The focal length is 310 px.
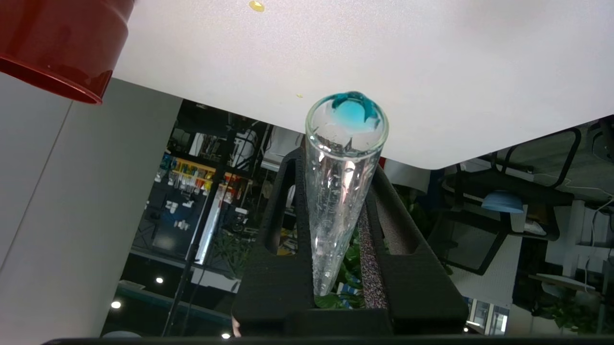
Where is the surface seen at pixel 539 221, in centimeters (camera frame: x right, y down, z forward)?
(152.0, 33.0, 197.7)

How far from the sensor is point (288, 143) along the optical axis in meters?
2.806

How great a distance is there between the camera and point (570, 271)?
100.09 inches

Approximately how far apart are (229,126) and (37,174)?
0.963 metres

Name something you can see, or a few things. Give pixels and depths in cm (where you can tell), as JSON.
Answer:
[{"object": "dark red cup", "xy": [58, 42], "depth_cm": 20.0}, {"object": "clear test tube", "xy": [338, 206]}]

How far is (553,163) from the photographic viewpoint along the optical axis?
192.0 centimetres

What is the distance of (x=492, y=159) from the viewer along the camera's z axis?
181.3cm

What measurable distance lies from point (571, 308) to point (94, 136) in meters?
3.526

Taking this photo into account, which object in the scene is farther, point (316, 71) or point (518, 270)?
point (518, 270)

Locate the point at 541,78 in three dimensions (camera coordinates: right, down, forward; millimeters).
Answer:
(154, -59, 199)

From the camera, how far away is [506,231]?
1.899m

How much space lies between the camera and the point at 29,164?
469 millimetres

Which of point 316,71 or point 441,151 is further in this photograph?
point 441,151

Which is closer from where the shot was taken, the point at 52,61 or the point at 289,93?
the point at 52,61

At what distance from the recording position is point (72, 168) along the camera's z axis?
560mm

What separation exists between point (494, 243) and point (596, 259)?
127.4 cm

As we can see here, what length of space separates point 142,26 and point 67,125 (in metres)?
0.335

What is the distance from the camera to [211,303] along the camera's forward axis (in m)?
3.686
